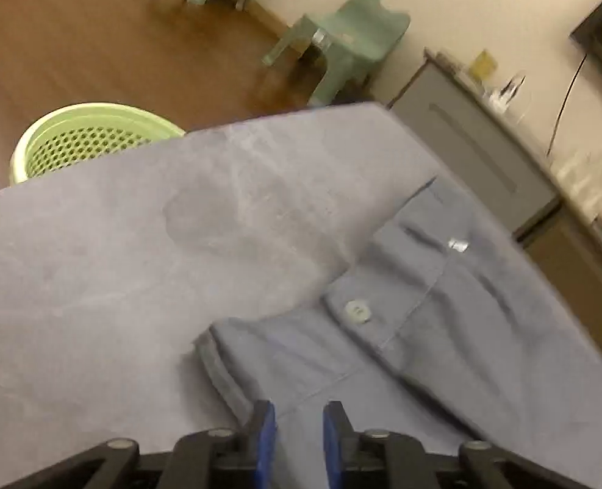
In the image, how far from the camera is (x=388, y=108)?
150.1 cm

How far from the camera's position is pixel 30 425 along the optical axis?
0.528 feet

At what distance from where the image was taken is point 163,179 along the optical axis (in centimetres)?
29.7

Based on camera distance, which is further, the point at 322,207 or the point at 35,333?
the point at 322,207

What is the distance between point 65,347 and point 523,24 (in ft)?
5.899

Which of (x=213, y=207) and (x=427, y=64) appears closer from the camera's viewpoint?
(x=213, y=207)

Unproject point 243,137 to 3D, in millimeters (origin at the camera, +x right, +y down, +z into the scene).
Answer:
(-48, -91, 377)

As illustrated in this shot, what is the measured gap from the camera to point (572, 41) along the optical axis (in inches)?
53.05

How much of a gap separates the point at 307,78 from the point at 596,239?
125.8 cm

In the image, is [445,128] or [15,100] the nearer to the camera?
[15,100]

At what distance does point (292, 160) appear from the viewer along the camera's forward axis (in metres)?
0.396

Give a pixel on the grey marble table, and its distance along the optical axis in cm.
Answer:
(53,292), 20.7 cm

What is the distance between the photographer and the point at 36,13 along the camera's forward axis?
4.041 feet

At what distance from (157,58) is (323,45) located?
57.6cm

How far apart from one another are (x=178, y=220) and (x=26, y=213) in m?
0.096

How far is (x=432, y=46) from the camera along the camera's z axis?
164.9 centimetres

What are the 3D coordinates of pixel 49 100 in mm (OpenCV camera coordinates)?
(-643, -394, 1011)

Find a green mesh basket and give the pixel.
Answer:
(83, 139)

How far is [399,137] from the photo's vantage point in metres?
0.583
